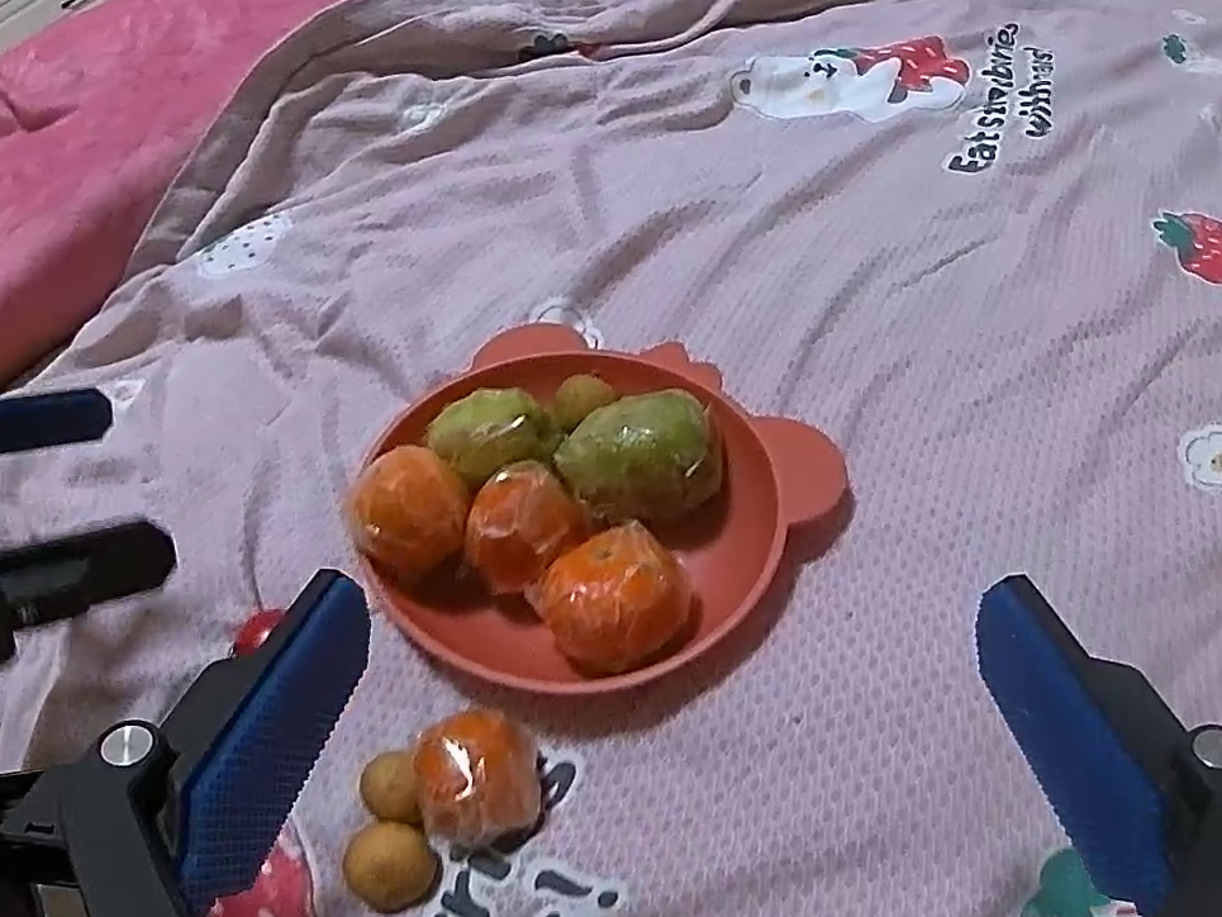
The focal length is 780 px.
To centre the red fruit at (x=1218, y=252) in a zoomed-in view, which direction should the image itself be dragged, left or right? Left.
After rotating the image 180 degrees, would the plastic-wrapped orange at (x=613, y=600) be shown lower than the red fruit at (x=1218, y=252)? No.
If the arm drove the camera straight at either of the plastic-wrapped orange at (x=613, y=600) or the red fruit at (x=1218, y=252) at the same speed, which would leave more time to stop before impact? The red fruit.
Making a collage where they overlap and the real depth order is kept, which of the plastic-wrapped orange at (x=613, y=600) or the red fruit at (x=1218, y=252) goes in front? The plastic-wrapped orange.
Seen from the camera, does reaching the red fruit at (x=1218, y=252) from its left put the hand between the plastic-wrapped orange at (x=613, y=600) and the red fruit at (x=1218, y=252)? Yes.
